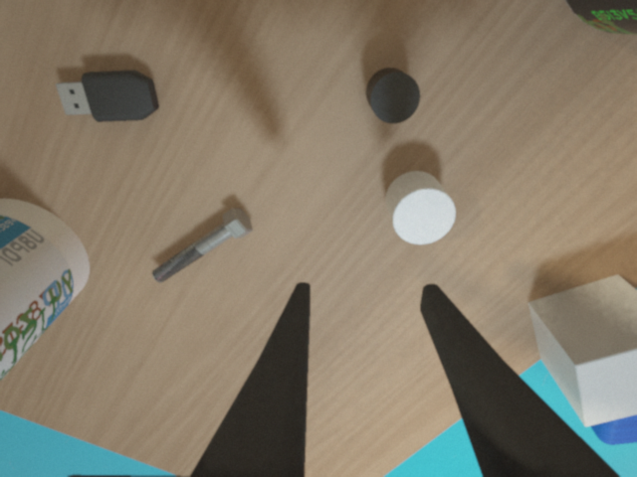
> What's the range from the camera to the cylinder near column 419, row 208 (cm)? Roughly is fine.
16 cm
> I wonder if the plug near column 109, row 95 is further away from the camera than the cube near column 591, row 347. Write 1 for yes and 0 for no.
0
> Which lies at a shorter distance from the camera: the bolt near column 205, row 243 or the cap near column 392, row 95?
the cap
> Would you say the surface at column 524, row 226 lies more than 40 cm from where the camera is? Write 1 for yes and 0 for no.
0
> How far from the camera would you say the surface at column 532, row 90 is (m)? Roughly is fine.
0.16 m
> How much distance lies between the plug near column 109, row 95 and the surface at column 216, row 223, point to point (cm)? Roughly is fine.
7 cm
